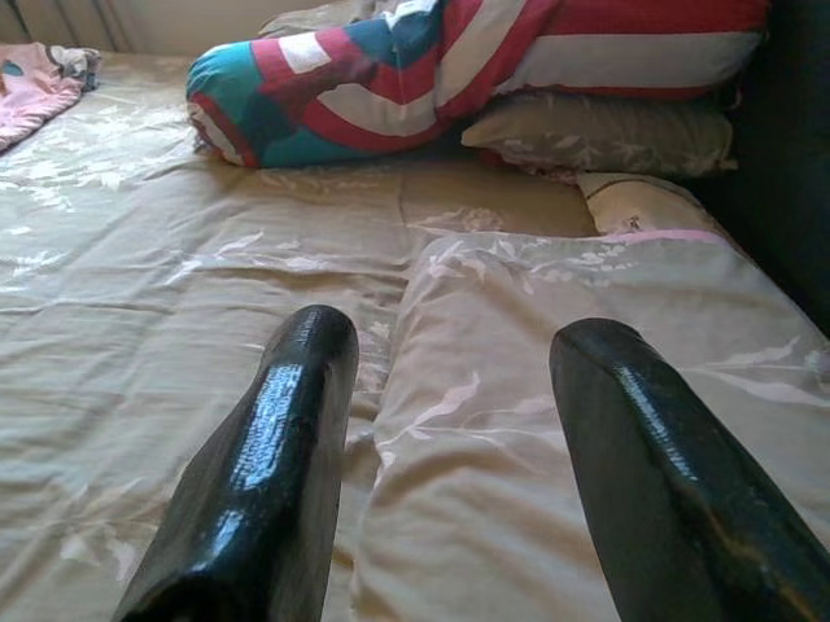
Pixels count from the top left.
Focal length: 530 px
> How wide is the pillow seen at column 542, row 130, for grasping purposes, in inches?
~4.0 inches.
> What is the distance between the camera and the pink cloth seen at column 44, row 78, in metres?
~0.994 metres.
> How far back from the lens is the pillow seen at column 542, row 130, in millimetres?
~748 millimetres.
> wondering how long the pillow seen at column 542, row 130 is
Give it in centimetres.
~37.8 centimetres.
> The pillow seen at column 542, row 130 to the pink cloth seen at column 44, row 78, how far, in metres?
~0.941 metres.
